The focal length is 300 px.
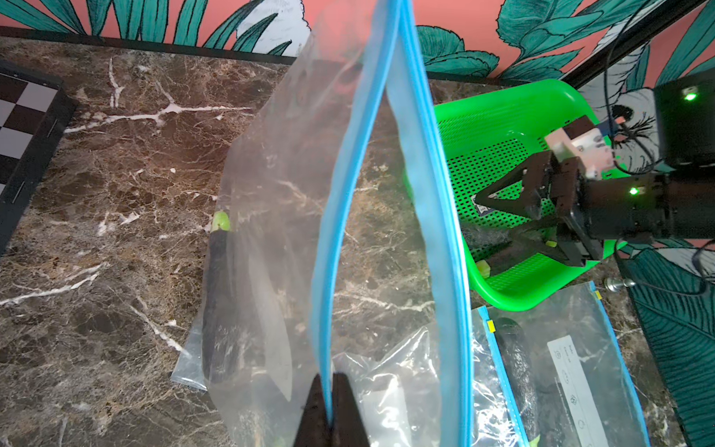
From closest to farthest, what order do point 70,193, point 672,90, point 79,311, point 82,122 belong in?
point 672,90 → point 79,311 → point 70,193 → point 82,122

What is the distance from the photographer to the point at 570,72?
0.729 meters

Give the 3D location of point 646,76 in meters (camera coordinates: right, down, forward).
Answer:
(0.559, -0.269, 0.631)

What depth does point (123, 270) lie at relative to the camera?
30.6 centimetres

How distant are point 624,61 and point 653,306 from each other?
465 millimetres

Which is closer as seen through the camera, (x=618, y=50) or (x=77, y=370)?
(x=77, y=370)

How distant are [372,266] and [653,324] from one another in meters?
0.608

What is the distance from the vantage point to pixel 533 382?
0.421m

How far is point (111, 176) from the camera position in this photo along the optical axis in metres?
0.326

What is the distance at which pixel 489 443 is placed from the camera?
39.6 cm

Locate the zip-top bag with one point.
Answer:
(281, 184)

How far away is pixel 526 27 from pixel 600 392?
1.931 ft

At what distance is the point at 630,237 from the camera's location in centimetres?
29.6

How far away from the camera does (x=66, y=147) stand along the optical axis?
316 mm

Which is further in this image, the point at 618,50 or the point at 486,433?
the point at 618,50

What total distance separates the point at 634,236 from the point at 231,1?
21.03 inches

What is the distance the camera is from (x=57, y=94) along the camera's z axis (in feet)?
0.982

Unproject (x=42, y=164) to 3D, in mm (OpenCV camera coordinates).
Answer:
(-351, -61, 297)
